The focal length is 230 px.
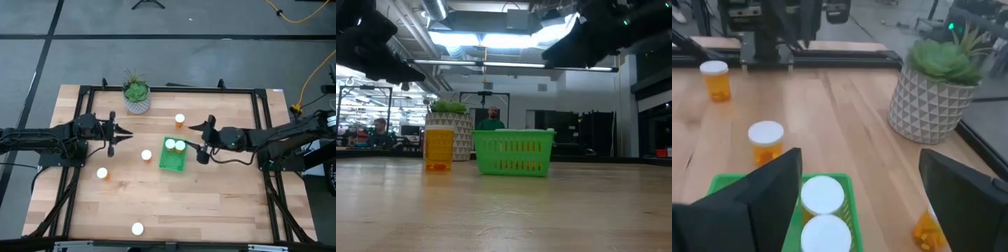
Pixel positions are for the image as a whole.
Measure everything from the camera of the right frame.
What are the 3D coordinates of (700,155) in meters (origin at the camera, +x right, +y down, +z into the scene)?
(-0.203, 0.043, 0.329)

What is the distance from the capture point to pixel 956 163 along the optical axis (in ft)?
0.291

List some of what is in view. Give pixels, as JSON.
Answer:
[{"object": "basket", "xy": [794, 221]}]

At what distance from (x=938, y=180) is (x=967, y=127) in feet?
1.376

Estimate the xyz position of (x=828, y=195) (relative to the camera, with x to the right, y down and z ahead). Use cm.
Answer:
(-1.2, 7.1, 23.3)

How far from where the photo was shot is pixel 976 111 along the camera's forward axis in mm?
2470

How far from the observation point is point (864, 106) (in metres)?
0.488

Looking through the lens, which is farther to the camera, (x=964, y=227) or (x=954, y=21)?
(x=954, y=21)

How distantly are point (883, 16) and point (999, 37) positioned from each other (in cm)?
180.7

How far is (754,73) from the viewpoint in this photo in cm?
52.6

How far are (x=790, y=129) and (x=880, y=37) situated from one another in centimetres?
314.9

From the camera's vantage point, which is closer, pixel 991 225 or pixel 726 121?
pixel 991 225

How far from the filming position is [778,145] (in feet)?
0.968

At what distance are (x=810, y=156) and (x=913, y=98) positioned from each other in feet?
0.641

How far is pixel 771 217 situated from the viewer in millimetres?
71

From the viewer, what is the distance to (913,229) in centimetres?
28.8

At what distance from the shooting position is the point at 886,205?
1.021 ft

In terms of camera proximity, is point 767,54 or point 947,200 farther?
point 767,54
